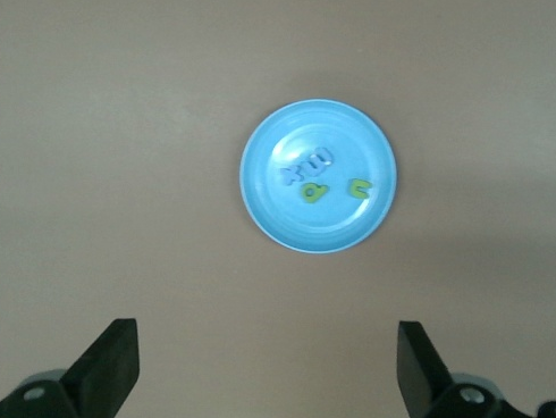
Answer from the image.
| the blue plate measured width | 20.4 cm |
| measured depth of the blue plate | 59.1 cm |
